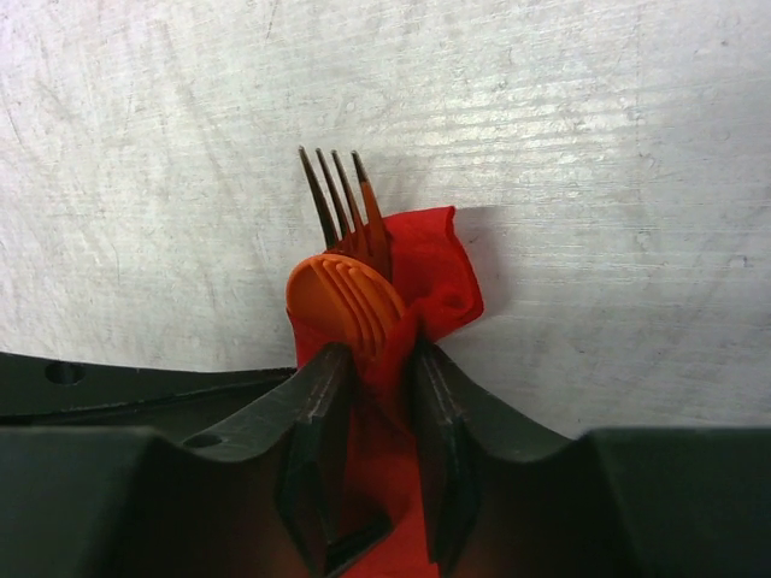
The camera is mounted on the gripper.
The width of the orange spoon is 3.4 centimeters.
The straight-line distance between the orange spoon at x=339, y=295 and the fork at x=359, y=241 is 1.8 centimeters.
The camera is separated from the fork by 14.0 centimeters.
